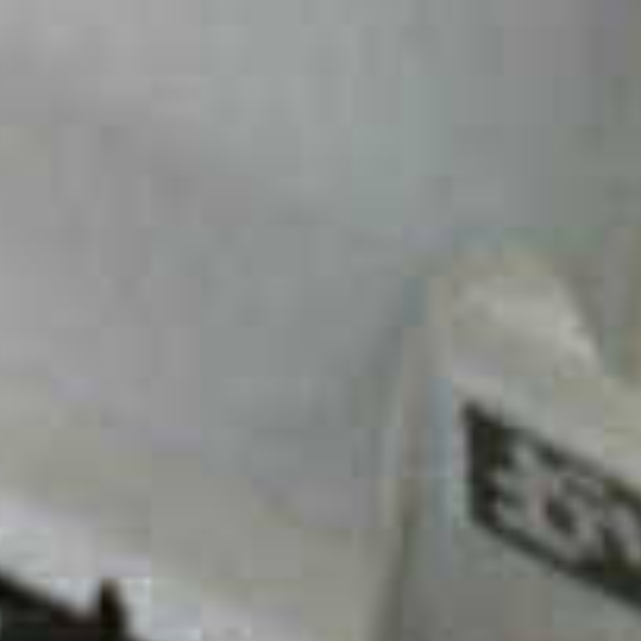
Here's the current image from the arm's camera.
### Does the spot at pixel (543, 430) fall at a range of less than 20 cm from the camera? Return a boolean.
true

### Say which is nearer to the lens: the spot at pixel (487, 587) or the spot at pixel (103, 311). Answer in a sentence.
The nearer one is the spot at pixel (487, 587).

### distance from the spot at pixel (562, 185) to the spot at pixel (103, 311)? Tell me briefly.
Approximately 7.5 cm.

### Quick one: depth of the spot at pixel (562, 185)? Tell me briefly.
Estimated at 15.3 cm.

### For this image, determine the depth of the spot at pixel (103, 543). Answer in a sentence.
The depth is 14.2 cm.

